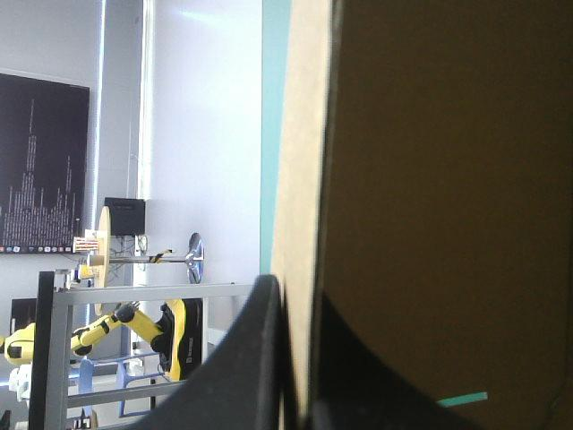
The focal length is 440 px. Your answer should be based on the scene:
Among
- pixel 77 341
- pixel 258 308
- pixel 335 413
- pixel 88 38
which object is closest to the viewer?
pixel 335 413

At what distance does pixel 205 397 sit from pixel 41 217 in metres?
5.35

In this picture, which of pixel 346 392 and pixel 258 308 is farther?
pixel 258 308

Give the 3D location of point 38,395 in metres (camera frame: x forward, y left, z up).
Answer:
(1.447, 0.791, -0.656)

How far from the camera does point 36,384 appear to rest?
144.7 cm

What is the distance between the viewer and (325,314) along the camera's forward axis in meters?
0.09

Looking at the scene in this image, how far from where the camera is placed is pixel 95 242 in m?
3.47

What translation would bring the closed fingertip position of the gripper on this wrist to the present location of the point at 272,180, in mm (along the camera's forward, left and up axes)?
(465, 15, 48)

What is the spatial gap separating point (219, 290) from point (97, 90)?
392.2cm

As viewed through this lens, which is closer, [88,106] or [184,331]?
[184,331]

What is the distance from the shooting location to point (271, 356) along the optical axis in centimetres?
8.1

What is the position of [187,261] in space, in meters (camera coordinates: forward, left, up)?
(3.478, 0.745, -0.535)

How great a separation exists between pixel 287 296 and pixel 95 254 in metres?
3.62

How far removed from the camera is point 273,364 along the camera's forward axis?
0.263 feet

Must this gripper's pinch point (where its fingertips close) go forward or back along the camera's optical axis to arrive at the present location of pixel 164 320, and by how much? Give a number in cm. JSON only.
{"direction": "forward", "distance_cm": 337.4}

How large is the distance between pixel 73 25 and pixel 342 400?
5.67 m

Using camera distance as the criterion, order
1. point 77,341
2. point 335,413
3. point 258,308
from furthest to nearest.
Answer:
point 77,341 > point 258,308 > point 335,413

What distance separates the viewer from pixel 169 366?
3.39 metres

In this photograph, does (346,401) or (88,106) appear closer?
(346,401)

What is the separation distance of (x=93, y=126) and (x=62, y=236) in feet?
4.14

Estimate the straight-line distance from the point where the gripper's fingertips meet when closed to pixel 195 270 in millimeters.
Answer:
3319

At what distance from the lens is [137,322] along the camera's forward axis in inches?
134.94

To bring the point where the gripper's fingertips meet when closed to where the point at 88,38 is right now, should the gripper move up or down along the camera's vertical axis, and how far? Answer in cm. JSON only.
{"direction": "up", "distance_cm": 174.6}

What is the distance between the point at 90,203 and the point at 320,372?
5.34m

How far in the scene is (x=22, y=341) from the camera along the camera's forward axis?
2.84 meters

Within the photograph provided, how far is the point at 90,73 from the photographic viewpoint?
195.52 inches

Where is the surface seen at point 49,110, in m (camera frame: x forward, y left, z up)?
(4.787, 2.493, 0.885)
